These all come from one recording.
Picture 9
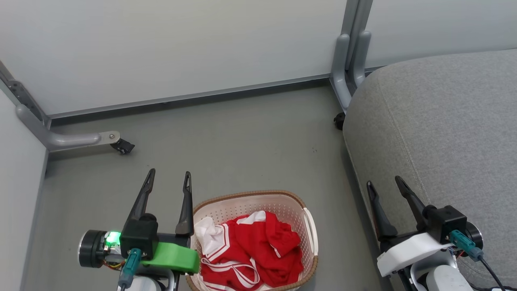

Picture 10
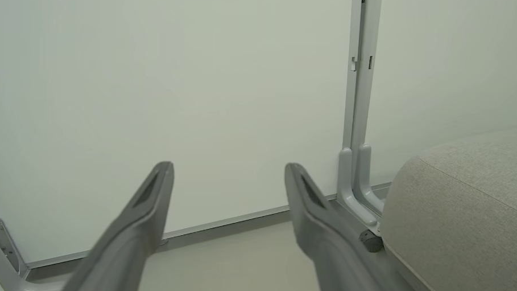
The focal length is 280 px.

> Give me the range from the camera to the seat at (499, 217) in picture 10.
Approx. 44.3cm.
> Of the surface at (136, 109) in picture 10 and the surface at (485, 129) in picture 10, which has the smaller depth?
The surface at (136, 109) in picture 10.
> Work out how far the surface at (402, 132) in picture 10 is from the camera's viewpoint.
Approx. 93.3cm.
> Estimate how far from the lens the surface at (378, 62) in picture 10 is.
Approx. 81.6cm.
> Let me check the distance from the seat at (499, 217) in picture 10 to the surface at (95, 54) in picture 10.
Approx. 77.3cm.
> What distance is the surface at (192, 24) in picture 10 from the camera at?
Approx. 61.2cm.
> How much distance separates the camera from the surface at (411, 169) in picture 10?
Approx. 61.0cm.
